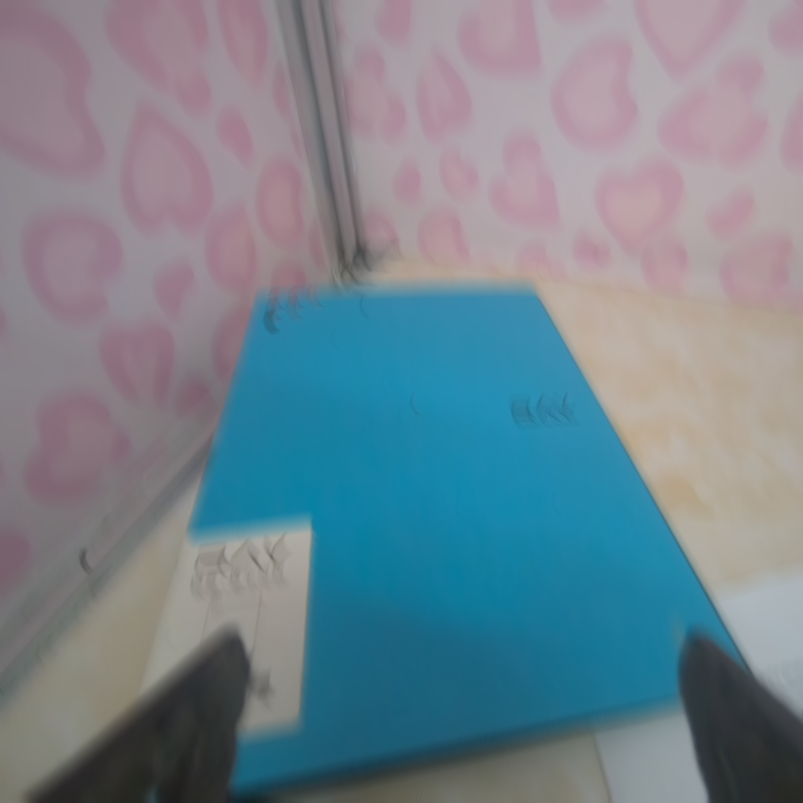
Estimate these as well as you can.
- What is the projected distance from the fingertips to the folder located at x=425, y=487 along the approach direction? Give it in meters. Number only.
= 0.133
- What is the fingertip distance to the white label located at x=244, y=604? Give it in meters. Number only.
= 0.134
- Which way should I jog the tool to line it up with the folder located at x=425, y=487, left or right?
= left
